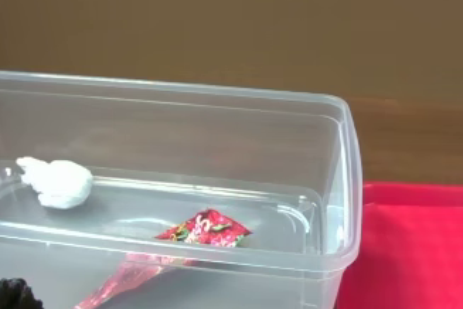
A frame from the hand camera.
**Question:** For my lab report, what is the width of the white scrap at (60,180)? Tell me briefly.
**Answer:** Width-wise, the white scrap at (60,180) comes in at 4 centimeters.

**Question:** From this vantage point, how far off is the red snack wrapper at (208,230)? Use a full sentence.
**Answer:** The red snack wrapper at (208,230) appears at a camera distance of 35 centimeters.

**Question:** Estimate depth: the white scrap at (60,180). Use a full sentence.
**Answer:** From the lens, the white scrap at (60,180) is about 38 centimeters away.

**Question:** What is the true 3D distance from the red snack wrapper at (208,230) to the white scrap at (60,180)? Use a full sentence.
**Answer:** Going straight from the red snack wrapper at (208,230) to the white scrap at (60,180) covers 14 centimeters.

